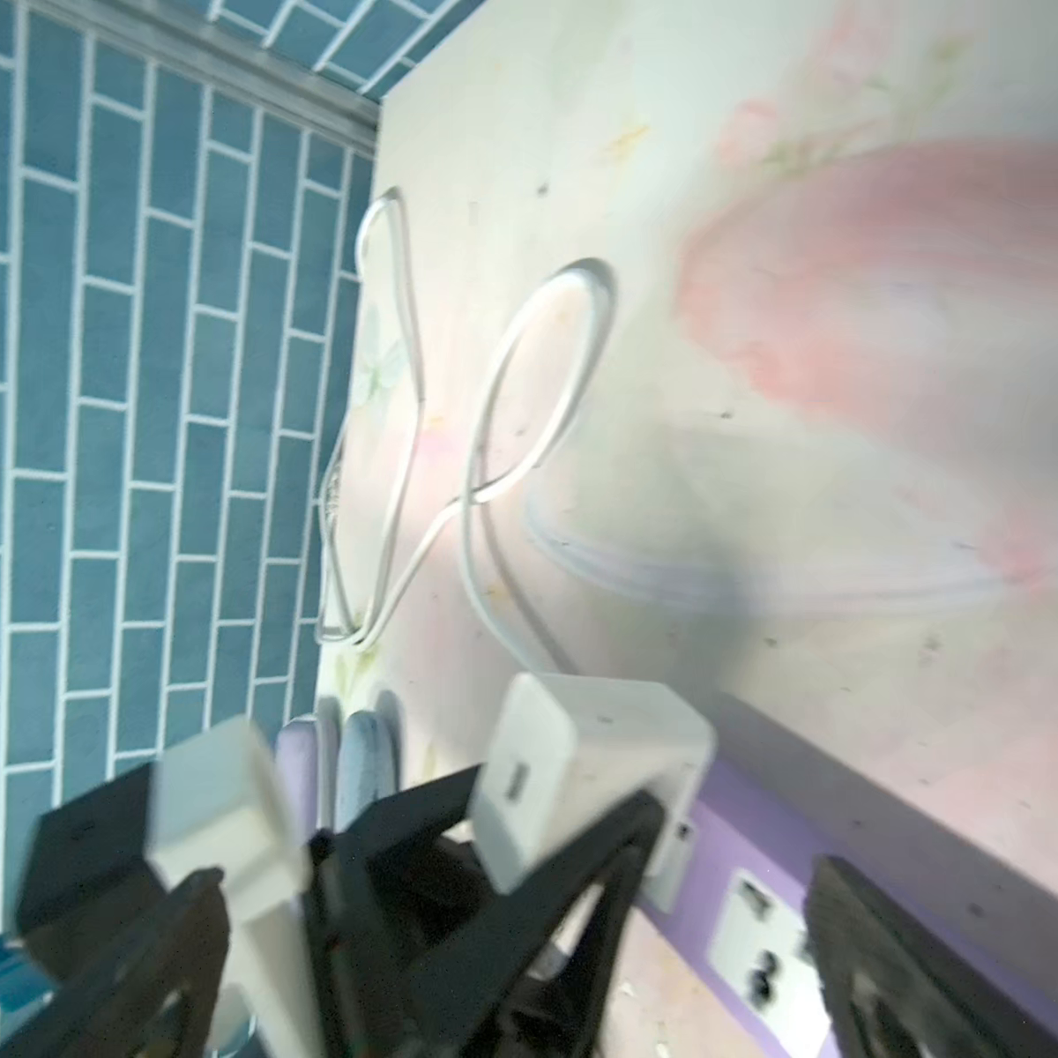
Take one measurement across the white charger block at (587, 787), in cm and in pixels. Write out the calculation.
True size ~ 5.9 cm
Endpoints: (478, 778), (694, 797)
Size in pixels = sqrt((694 - 478)**2 + (797 - 778)**2) = 217 px
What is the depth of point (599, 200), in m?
0.289
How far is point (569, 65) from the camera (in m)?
0.314
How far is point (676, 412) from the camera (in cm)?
24.5
